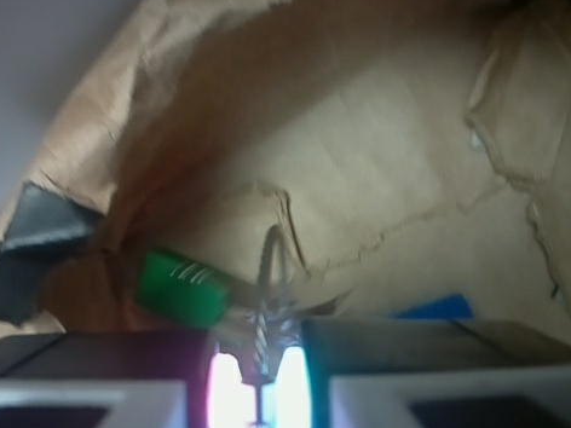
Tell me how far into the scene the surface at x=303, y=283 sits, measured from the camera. I'd estimate 20.2 cm.
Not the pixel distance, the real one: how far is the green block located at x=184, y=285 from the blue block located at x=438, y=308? 12.1 cm or so.
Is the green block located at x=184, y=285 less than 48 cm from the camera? yes
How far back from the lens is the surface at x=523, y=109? Depth: 18.8 cm.
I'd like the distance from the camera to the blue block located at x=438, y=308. 19.0 cm or so.
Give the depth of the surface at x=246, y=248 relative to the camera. Roughly 20.6 cm from the viewpoint.
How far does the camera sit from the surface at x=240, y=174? I'd estimate 20.6 cm.
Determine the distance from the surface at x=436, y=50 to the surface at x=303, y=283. Roughly 12.9 cm in a straight line.
